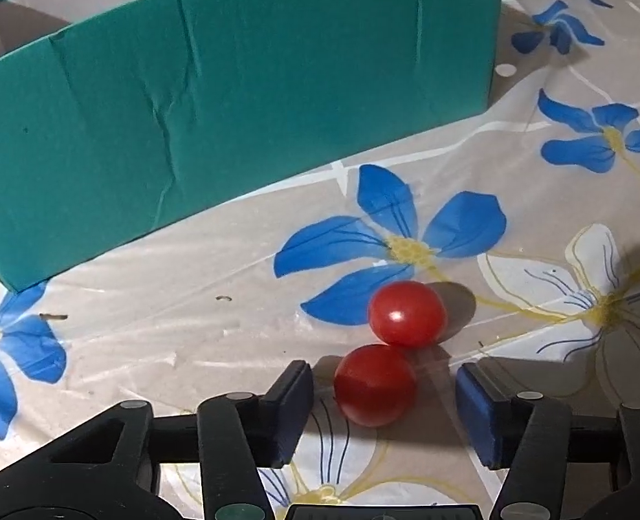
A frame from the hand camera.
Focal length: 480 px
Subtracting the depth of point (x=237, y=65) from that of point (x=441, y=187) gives 0.04 meters.
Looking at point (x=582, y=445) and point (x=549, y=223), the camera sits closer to point (x=582, y=445).
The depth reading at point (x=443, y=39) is 0.21 meters.
